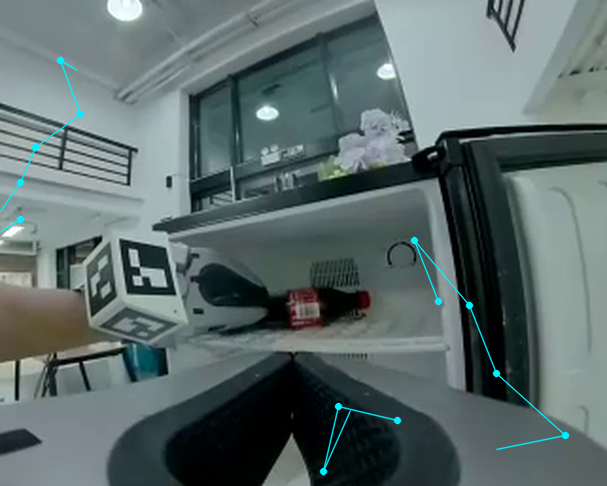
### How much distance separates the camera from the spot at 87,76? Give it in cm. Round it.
around 354 centimetres

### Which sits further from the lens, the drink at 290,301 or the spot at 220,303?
the drink at 290,301

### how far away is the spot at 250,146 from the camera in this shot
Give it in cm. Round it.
around 394 centimetres

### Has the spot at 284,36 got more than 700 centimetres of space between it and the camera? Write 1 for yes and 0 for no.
0

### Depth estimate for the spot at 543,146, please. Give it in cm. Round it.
around 19 centimetres

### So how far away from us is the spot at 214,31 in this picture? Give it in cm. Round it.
around 338 centimetres

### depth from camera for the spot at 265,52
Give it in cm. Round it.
around 375 centimetres

